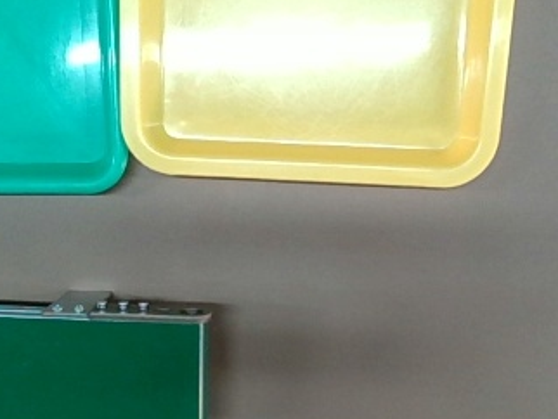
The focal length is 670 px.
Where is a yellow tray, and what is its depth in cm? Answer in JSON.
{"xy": [317, 2], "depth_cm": 47.4}
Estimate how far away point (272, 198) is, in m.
0.506
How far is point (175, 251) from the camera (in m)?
0.517
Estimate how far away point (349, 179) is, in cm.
48.0
